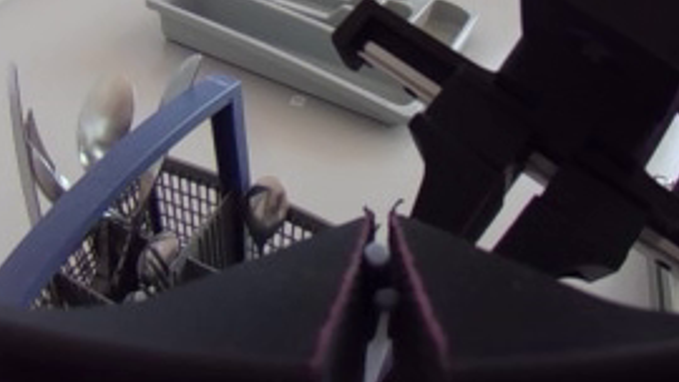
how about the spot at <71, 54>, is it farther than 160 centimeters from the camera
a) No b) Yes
a)

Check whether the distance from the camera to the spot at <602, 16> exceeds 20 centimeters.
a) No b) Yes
a)

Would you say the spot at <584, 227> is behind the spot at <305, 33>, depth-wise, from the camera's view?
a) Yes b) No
b)

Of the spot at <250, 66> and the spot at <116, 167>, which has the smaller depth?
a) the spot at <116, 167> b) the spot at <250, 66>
a)

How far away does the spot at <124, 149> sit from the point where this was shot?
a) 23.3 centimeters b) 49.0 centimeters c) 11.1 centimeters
a)

